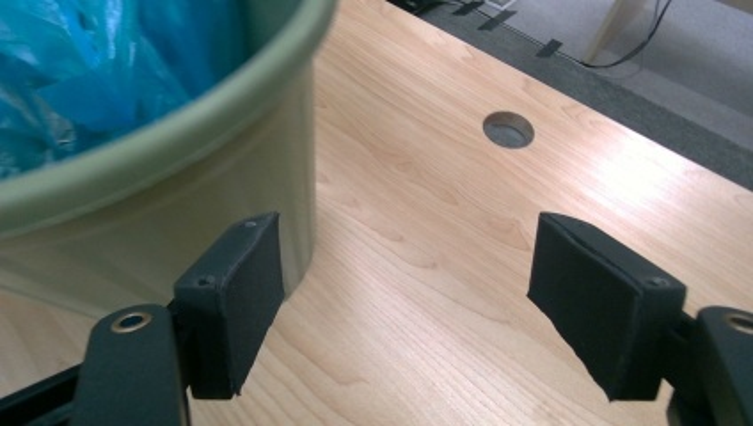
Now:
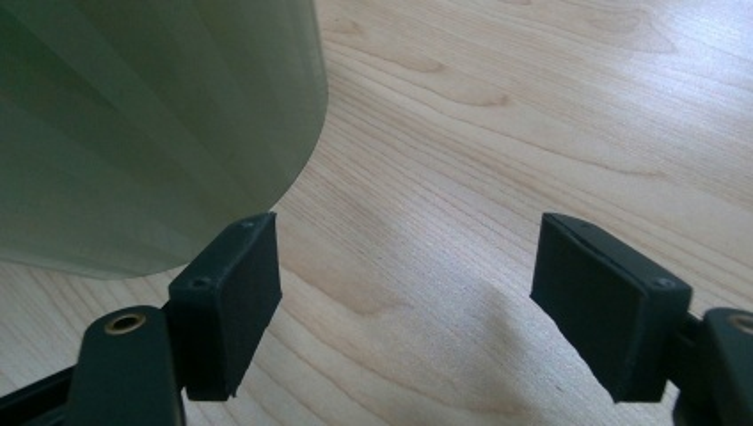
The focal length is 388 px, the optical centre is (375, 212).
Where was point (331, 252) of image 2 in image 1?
[326, 346]
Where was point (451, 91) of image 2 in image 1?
[405, 255]
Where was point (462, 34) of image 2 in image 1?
[416, 219]
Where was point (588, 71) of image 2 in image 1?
[482, 255]
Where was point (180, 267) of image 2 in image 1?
hidden
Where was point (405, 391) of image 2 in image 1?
out of view
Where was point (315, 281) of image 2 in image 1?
[315, 362]
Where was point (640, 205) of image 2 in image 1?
[495, 339]
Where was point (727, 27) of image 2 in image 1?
hidden
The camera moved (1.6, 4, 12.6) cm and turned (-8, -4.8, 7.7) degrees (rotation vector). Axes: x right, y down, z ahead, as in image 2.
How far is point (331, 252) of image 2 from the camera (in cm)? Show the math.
Match in image 1: (326, 346)
Lens distortion: small
Without the rotation = (326, 346) rotated by (8, 4.8, -7.7) degrees = (374, 290)
Disparity in x = 374 - 331 = 43 px
Pixels from centre = 374 - 375 = -1 px
Depth = (focal length * move right - pixels from centre * move ahead) / disparity = (388 * 1.6 - (-1) * 12.6) / 43 = (620.8 - (-12.6)) / 43 = 633.4 / 43 = 14.7 cm
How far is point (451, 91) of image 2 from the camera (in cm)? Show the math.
Match in image 1: (405, 255)
Lens distortion: small
Without the rotation = (405, 255) rotated by (8, 4.8, -7.7) degrees = (440, 194)
Disparity in y = 194 - 91 = 103 px
Pixels from centre = 194 - 212 = -18 px
Depth = (focal length * move down - pixels from centre * move ahead) / disparity = (388 * 4 - (-18) * 12.6) / 103 = (1552 - (-226.8)) / 103 = 1778.8 / 103 = 17.3 cm
